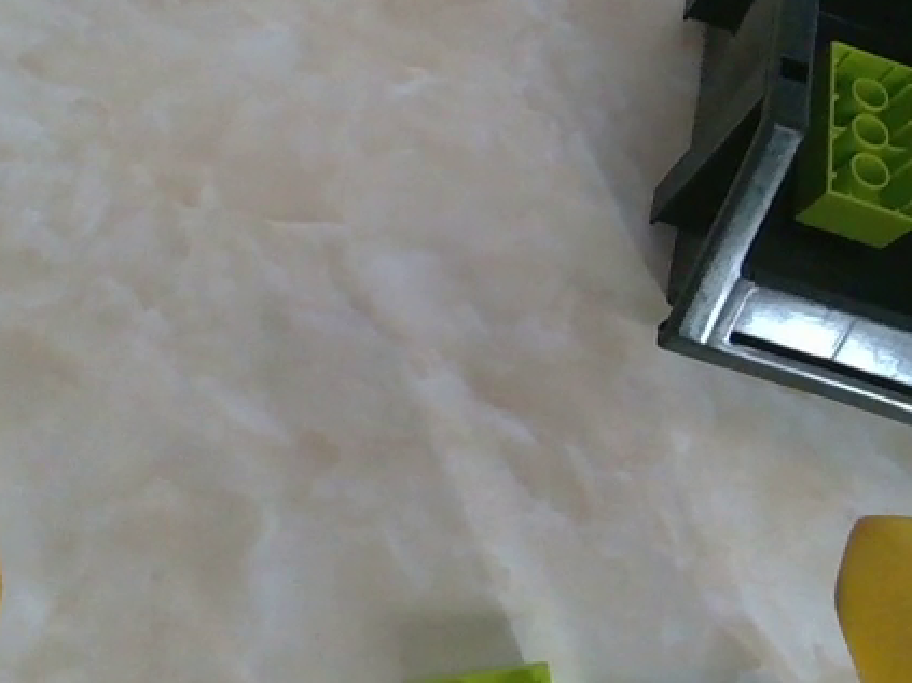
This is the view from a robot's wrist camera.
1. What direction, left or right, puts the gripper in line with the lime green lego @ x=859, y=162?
right
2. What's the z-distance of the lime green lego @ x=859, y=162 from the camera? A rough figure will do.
270 mm
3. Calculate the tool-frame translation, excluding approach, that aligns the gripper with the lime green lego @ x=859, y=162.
142 mm to the right; 23 mm down
